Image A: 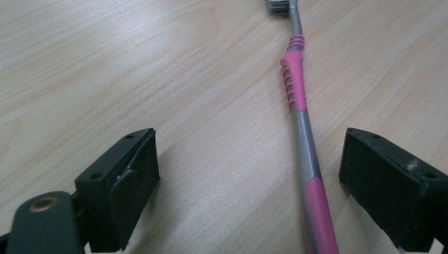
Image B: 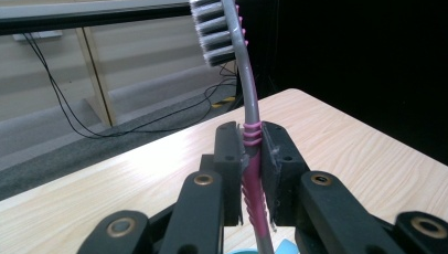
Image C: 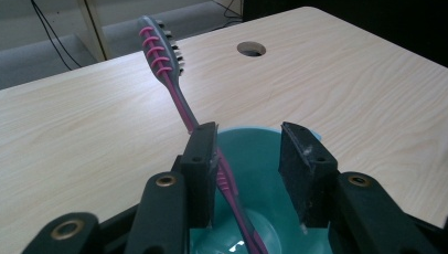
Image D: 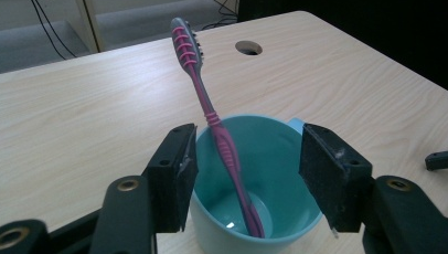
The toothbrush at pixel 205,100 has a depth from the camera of 143 mm.
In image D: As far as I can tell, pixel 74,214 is 208 mm from the camera.
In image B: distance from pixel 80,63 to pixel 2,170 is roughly 677 mm
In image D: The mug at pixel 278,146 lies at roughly 184 mm from the camera.
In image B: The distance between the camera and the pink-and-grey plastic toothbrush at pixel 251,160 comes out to 95 mm.
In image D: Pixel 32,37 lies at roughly 1369 mm from the camera.
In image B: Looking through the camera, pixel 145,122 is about 1626 mm away.
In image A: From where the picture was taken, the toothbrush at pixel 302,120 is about 109 mm away.
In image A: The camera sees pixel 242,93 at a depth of 126 mm.
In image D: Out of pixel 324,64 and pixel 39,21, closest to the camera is pixel 324,64.
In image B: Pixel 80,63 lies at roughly 1223 mm from the camera.
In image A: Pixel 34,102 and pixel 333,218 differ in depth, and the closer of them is pixel 333,218.
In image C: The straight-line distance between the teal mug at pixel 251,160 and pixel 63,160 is 193 mm.
